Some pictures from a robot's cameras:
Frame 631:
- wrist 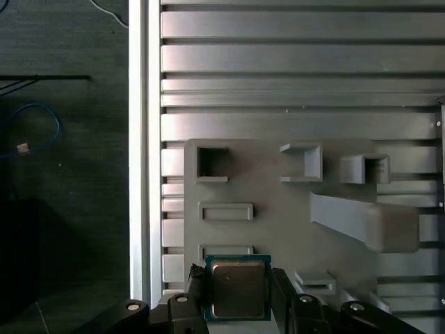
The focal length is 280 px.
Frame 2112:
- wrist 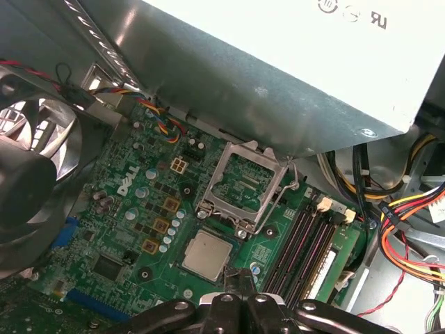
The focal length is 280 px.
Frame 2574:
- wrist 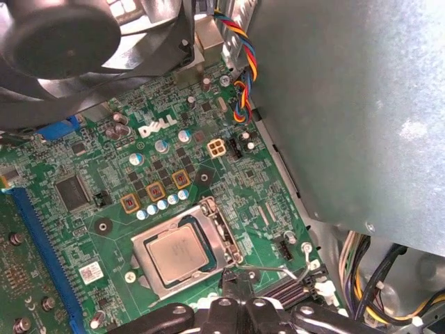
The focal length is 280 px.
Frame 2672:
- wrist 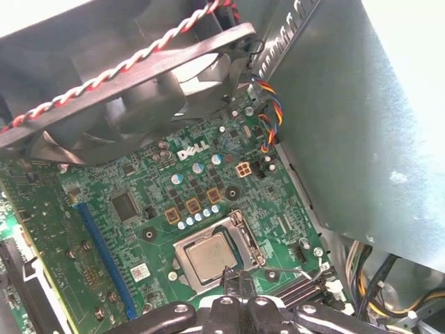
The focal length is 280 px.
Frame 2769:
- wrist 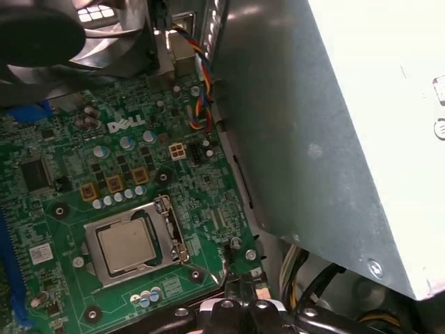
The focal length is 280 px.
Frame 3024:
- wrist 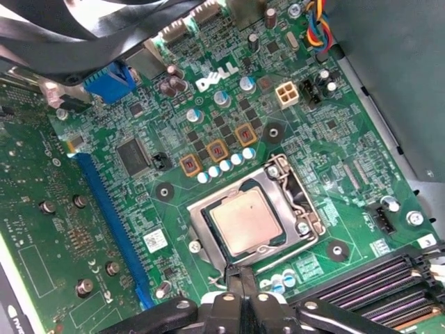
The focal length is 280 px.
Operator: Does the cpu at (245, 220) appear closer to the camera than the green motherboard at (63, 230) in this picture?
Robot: no
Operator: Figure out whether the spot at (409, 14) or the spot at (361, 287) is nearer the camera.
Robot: spot at (409, 14)
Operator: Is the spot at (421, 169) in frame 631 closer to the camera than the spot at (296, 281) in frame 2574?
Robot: no
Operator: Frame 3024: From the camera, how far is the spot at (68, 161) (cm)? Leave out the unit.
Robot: 16.2
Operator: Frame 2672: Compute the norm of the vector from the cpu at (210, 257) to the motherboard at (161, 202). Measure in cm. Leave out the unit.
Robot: 6.0
